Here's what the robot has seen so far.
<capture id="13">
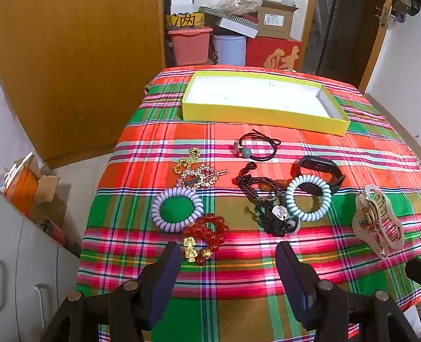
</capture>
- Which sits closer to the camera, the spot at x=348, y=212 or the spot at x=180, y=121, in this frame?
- The spot at x=348, y=212
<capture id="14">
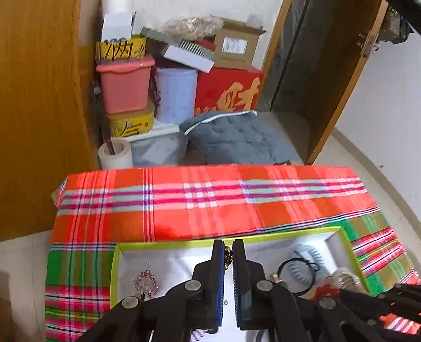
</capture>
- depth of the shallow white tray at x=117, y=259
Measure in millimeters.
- Approx. 167 millimeters
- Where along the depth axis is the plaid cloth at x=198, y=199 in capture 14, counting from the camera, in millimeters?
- Approx. 269 millimeters
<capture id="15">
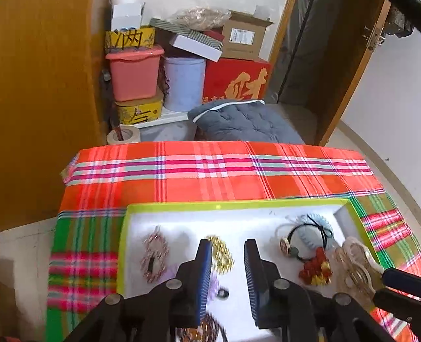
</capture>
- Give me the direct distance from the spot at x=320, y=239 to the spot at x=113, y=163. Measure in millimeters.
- Approx. 291 millimeters
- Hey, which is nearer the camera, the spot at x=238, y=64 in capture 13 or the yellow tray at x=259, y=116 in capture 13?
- The yellow tray at x=259, y=116 in capture 13
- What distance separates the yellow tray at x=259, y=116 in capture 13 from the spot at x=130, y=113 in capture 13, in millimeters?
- Approx. 745 millimeters
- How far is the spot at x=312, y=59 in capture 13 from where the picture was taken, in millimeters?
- Approx. 1556 millimeters
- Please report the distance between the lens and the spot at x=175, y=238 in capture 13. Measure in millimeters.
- Approx. 187 millimeters
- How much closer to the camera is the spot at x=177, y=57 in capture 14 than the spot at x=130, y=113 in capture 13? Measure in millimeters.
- 161 millimeters
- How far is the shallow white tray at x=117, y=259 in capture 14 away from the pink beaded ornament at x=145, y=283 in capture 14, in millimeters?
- Approx. 37 millimeters
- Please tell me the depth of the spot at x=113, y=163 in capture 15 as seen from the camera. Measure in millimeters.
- Approx. 264 millimeters
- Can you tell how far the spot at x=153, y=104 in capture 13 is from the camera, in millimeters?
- Approx. 360 millimeters
